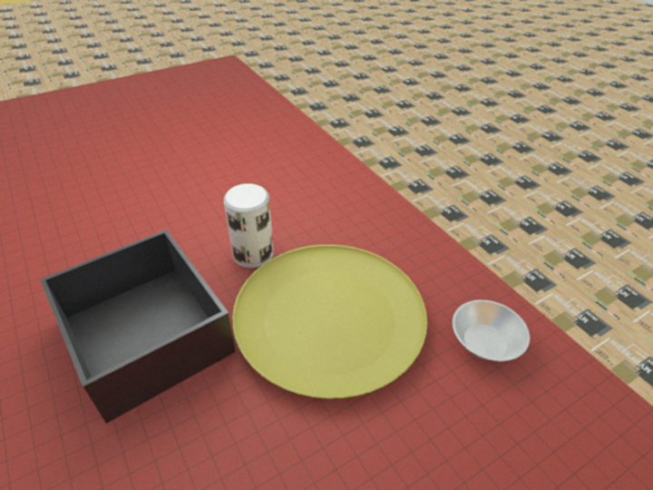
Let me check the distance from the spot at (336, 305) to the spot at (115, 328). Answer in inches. ~12.3 inches
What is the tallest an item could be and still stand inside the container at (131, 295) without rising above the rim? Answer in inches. ~3.1 inches
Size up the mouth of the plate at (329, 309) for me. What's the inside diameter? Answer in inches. ~10.5 inches
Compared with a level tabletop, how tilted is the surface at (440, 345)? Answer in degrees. ~0°
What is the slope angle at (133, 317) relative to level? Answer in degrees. ~0°
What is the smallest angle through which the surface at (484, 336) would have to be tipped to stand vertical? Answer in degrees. ~90°
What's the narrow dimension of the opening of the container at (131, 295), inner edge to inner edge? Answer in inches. ~6.4 inches
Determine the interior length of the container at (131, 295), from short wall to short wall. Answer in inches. ~7.1 inches
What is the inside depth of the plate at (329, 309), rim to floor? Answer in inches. ~0.7 inches
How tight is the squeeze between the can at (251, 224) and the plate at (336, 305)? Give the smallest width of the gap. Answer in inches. ~0.4 inches
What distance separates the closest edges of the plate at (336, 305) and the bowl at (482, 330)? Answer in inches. ~1.4 inches
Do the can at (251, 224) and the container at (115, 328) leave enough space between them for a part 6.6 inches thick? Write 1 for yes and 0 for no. 0
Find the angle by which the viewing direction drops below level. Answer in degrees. ~43°
